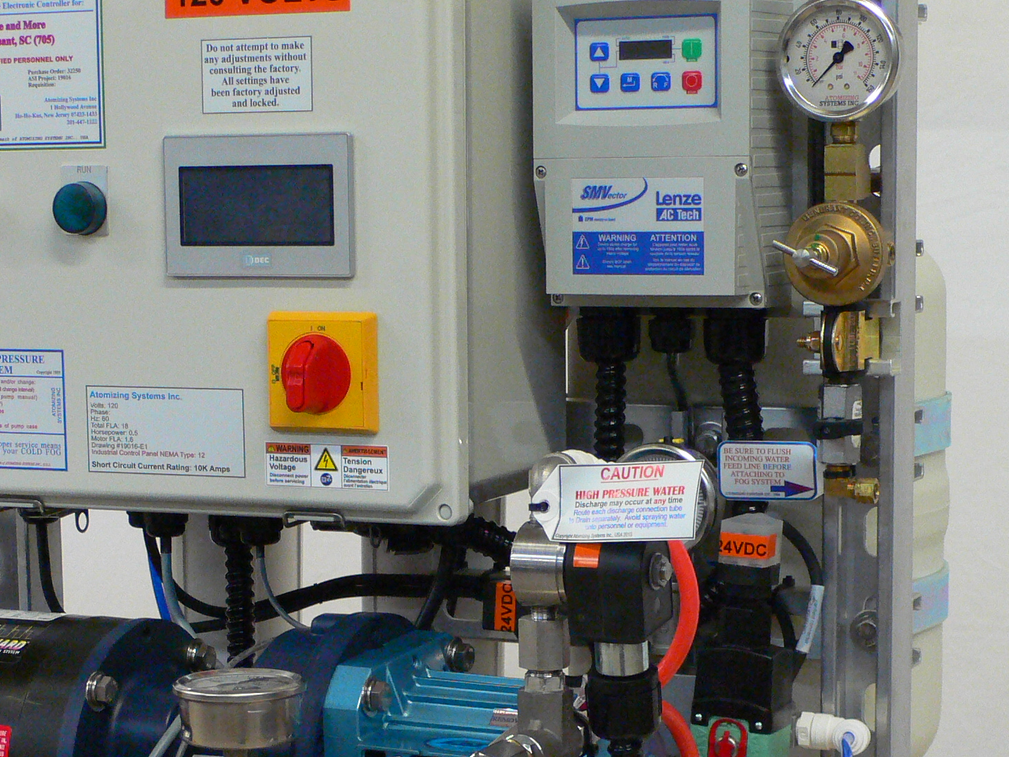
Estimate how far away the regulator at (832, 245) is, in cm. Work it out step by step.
Endpoints: (773, 247), (891, 247)
Physical size ≈ 6.4 cm
Size in the image = 891 - 773 = 118 px
Focal length ≈ 2880 px
Depth = focal length * physical size / size in the image = 2880 * 6.4 / 118 = 156.2 cm
